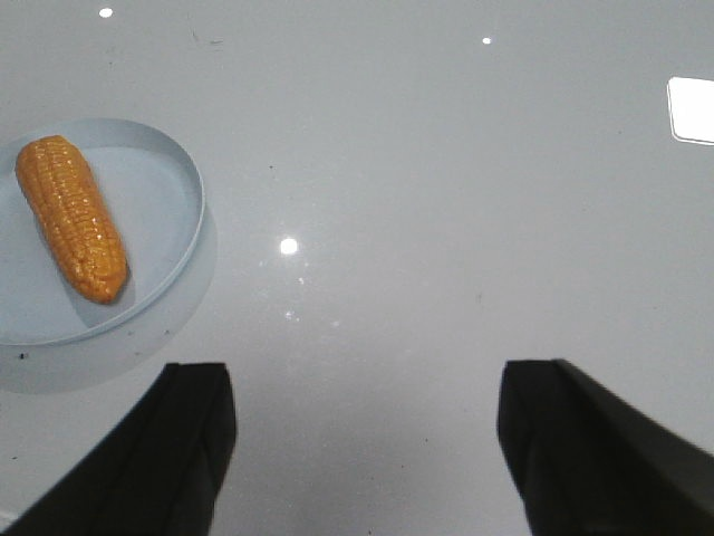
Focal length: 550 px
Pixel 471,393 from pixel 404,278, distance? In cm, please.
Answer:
8.5 centimetres
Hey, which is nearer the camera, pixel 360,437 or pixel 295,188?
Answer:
Pixel 360,437
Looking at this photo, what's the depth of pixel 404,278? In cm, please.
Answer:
36.6 centimetres
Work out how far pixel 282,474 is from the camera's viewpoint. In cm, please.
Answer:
30.4 centimetres
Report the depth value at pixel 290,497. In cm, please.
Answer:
29.8 centimetres
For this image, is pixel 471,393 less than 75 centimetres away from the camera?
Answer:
Yes
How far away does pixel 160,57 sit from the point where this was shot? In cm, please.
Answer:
48.8 centimetres
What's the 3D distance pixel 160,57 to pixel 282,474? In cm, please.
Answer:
37.1 centimetres
